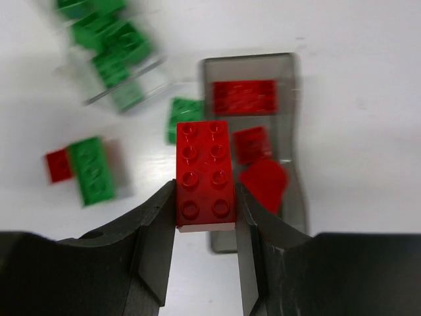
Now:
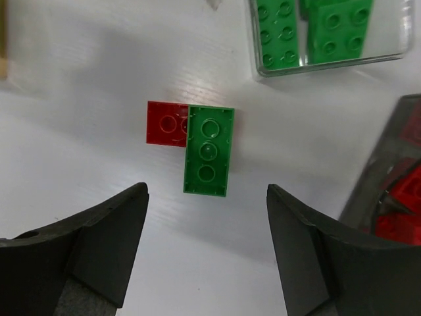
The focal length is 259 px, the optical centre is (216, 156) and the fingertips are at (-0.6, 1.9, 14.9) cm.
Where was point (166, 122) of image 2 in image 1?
[60, 164]
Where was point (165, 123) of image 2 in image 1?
[60, 165]
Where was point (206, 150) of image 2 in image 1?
[90, 171]
